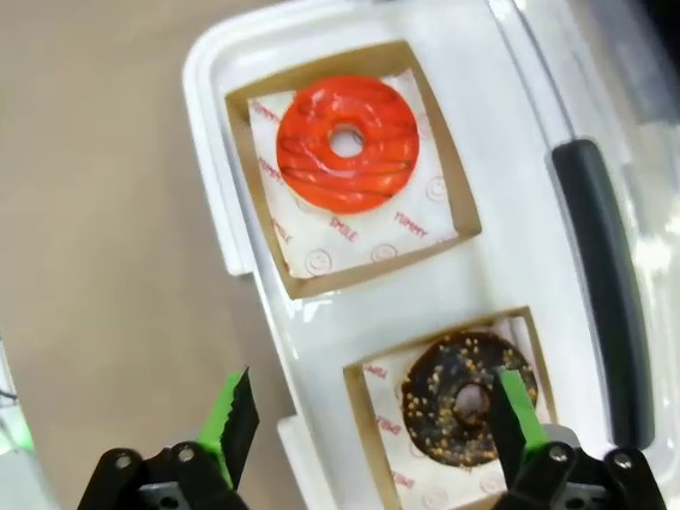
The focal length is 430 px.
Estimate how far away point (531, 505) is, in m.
0.071
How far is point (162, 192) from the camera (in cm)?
29.1
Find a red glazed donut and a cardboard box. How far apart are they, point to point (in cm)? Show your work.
Red glazed donut: pixel (344, 185), depth: about 26.1 cm
Cardboard box: pixel (384, 59), depth: about 27.4 cm
Difference in the image plane: about 9.5 cm
Depth difference = 27.4 - 26.1 = 1.3 cm
Total distance = sqrt(difference in the image plane^2 + depth difference^2) = sqrt(9.5^2 + 1.3^2) = 9.6 cm
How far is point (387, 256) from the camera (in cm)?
29.2
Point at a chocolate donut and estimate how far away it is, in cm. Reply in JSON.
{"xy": [449, 383], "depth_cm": 26.1}
